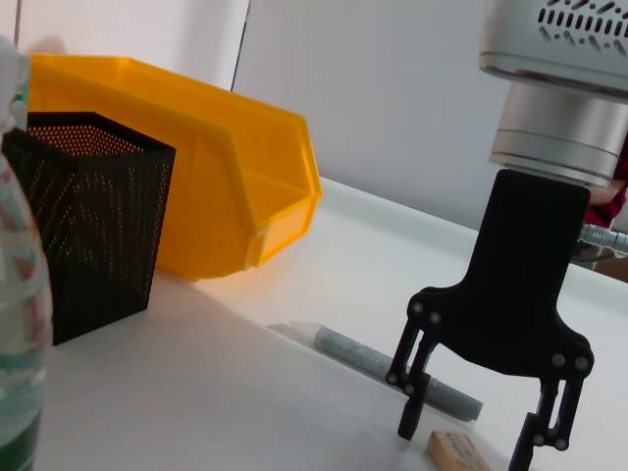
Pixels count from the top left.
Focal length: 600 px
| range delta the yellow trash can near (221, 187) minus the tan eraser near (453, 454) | 0.091 m |
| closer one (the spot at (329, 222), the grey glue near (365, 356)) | the grey glue near (365, 356) |
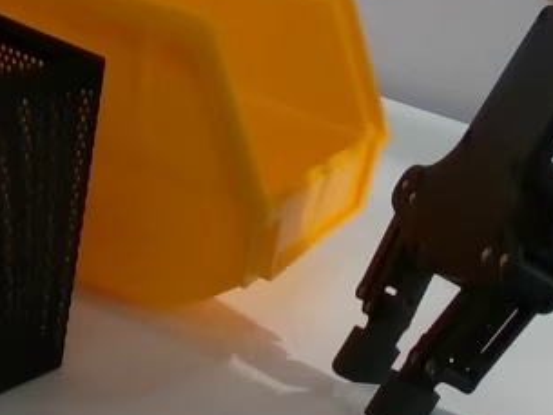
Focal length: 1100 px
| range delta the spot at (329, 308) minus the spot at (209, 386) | 0.079 m |
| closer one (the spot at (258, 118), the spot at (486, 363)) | the spot at (486, 363) |
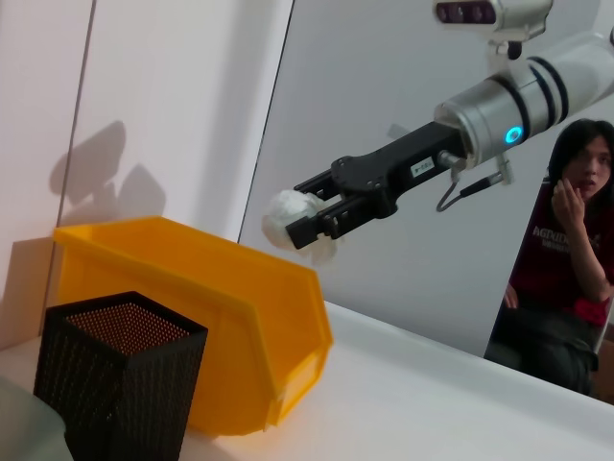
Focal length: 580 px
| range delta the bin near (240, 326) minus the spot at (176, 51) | -0.189 m |
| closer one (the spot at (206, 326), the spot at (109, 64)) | the spot at (206, 326) |
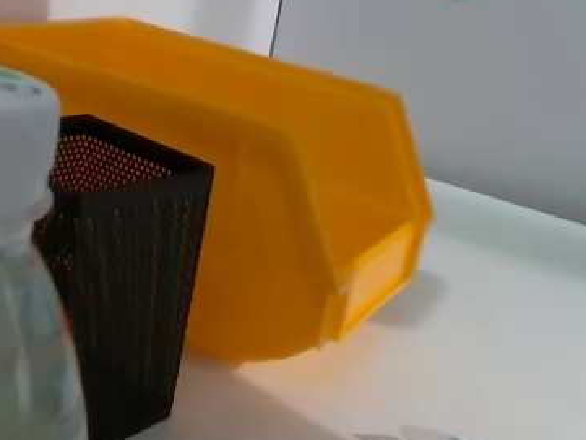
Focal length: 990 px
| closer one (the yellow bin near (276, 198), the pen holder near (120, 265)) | the pen holder |
